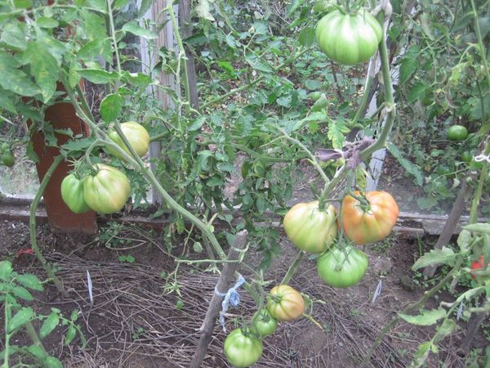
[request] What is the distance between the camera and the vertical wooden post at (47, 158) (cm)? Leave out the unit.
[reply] 160.2
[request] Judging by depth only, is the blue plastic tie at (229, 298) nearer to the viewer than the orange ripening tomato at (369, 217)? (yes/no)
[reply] no
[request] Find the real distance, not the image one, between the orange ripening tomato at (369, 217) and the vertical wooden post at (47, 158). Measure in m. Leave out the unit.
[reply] 0.863
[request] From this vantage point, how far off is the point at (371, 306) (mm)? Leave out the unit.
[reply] 1648
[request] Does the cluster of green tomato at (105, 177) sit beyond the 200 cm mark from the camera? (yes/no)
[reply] no
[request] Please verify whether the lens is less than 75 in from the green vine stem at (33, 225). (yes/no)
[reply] yes
